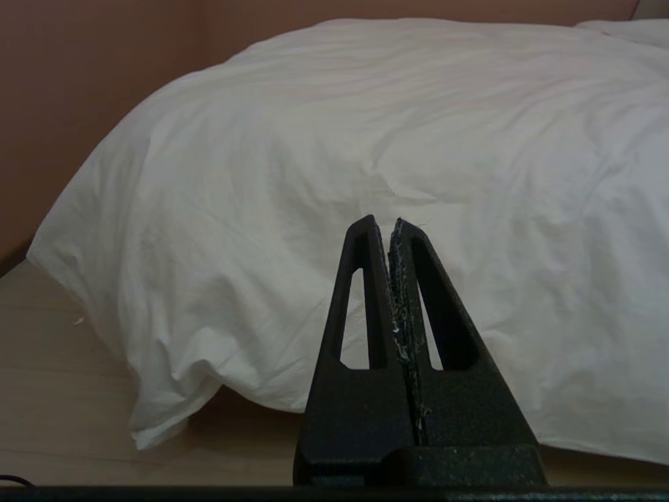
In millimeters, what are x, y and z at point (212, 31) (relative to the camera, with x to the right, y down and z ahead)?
(-702, -1269, 2646)

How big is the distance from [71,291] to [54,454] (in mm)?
319

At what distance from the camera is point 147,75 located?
204.2 cm

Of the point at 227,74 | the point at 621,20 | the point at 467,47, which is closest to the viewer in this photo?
the point at 227,74

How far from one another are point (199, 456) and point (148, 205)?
502 mm

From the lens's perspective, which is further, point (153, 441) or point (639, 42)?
point (639, 42)

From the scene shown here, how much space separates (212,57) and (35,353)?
212.2 cm

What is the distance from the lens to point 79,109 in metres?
1.62

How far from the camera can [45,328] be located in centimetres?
114.5

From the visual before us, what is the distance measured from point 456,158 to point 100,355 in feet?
3.03

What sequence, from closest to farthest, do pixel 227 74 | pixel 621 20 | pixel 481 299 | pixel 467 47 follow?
1. pixel 481 299
2. pixel 227 74
3. pixel 467 47
4. pixel 621 20

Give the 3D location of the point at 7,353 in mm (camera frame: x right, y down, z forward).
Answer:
(-755, 238, 1071)

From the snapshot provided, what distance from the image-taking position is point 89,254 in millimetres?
725

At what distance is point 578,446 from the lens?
0.63 m

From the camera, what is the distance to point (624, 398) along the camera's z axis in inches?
22.09

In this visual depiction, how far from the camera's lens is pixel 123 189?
640 mm

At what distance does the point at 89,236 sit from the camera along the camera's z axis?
2.356ft

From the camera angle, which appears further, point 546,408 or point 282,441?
point 282,441

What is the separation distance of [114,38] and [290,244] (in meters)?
1.66

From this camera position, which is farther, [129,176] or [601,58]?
[601,58]

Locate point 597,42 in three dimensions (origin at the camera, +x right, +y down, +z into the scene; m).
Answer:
(0.811, -0.642, 1.348)

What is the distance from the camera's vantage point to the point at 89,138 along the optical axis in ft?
5.51

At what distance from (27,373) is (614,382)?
1137 mm
